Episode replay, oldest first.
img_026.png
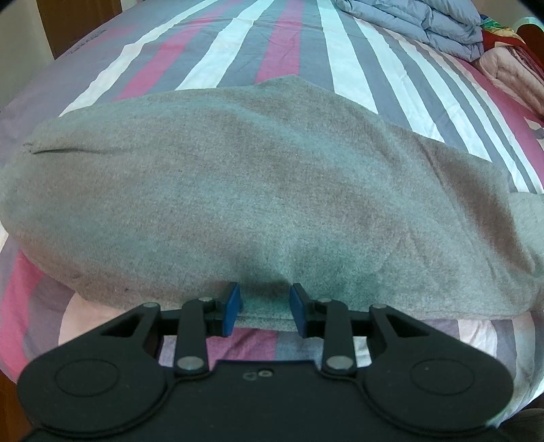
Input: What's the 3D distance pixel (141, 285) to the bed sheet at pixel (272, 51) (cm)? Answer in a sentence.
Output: They're about 40.3 cm apart.
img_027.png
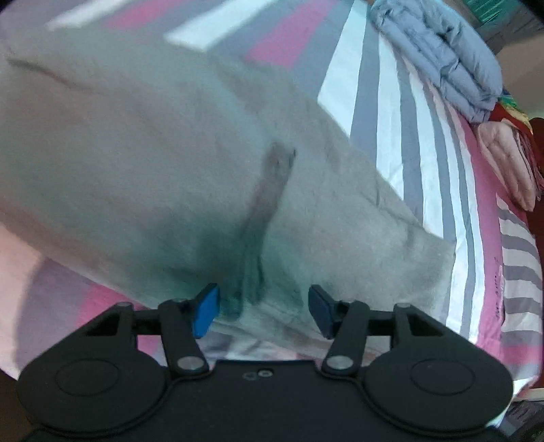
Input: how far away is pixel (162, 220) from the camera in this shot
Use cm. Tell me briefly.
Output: Approximately 16.7 cm.
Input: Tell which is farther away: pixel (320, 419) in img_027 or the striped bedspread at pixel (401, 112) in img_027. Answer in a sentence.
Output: The more distant is the striped bedspread at pixel (401, 112) in img_027.
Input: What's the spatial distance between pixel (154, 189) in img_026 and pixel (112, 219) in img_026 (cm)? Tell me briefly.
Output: Straight line: 3.9 cm.
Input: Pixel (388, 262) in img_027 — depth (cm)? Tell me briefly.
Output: Approximately 23.4 cm.
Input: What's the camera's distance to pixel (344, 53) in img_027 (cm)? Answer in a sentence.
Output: The camera is 34.9 cm from pixel (344, 53) in img_027.
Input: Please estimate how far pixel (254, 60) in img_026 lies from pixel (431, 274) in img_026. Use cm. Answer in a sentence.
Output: My estimate is 36.7 cm.
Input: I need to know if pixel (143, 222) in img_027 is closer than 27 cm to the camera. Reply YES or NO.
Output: YES.
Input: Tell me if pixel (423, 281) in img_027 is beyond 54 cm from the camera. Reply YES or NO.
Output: NO.
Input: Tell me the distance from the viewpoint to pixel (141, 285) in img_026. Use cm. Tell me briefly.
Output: Estimated at 14.3 cm.
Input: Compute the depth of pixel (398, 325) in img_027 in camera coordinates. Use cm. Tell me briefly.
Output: 7.8 cm.
